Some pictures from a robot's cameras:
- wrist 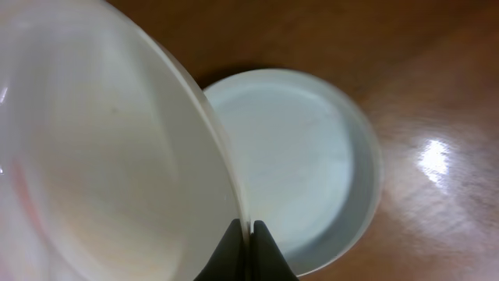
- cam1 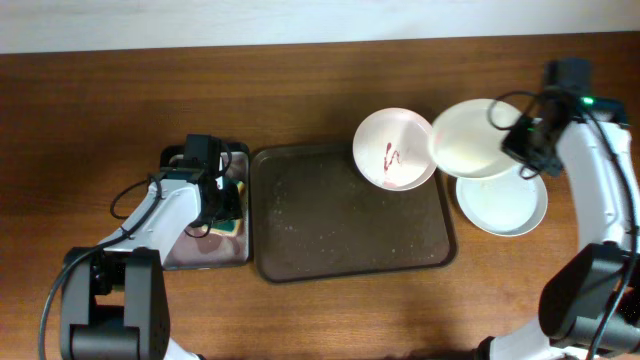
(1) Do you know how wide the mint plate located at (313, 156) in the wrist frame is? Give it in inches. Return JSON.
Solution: {"estimate_in": 5.0}
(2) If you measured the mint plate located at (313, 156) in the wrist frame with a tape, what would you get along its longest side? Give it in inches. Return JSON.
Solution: {"estimate_in": 7.2}
